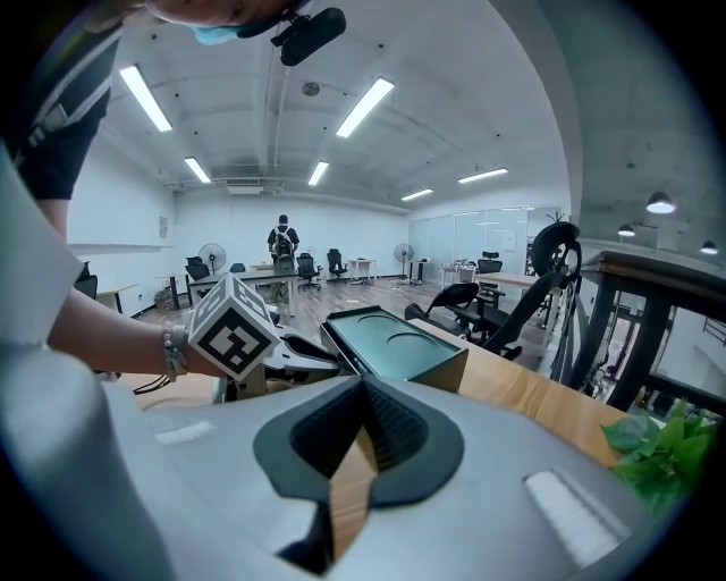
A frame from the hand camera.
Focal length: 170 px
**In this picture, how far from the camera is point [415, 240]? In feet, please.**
21.3

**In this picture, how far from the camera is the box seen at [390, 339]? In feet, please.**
0.9

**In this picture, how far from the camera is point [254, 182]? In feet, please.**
12.5

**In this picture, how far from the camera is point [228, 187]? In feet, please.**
11.5

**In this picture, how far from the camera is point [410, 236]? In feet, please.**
22.0

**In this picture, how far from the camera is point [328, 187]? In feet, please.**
16.1

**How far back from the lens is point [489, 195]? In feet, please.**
12.9

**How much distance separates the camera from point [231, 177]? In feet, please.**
10.8

